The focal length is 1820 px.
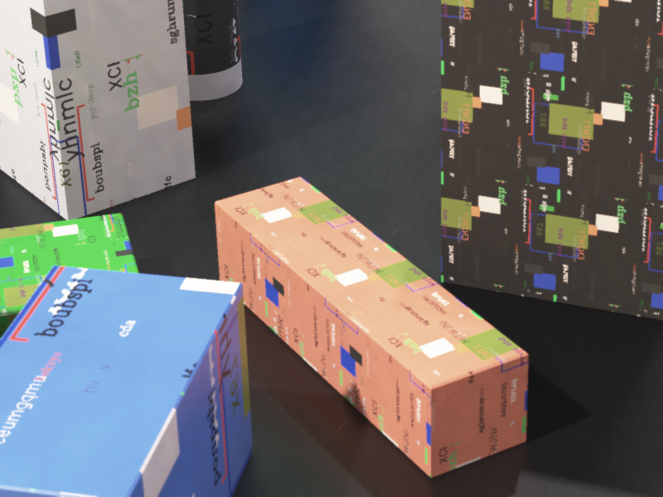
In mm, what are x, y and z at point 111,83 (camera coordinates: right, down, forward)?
(-101, -76, 836)

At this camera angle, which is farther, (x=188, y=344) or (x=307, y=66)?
(x=307, y=66)

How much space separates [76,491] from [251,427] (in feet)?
0.474

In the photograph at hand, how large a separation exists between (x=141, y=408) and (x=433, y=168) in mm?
337

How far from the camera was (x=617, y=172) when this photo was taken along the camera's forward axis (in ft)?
2.415

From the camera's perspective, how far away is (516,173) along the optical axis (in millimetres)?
754

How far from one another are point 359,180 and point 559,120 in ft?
0.548

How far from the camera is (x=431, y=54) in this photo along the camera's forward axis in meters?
1.011

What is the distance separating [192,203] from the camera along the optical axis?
86.5 cm

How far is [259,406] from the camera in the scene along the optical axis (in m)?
0.716

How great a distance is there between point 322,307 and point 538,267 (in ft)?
0.359

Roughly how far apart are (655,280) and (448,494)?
5.90 inches

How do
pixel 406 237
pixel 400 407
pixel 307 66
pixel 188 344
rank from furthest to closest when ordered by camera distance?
pixel 307 66
pixel 406 237
pixel 400 407
pixel 188 344

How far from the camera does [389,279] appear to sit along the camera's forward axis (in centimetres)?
71.8

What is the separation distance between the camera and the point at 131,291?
2.130 feet

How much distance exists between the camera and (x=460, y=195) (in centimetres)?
76.9

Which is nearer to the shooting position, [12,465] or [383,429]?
[12,465]

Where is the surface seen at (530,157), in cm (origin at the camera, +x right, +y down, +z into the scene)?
(8.2, -3.7, 74.8)

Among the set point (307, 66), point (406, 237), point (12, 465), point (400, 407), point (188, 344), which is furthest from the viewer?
point (307, 66)

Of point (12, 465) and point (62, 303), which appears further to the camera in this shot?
point (62, 303)

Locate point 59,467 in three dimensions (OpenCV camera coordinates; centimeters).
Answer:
(-8.4, 6.7, 55.8)

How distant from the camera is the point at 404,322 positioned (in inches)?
27.15
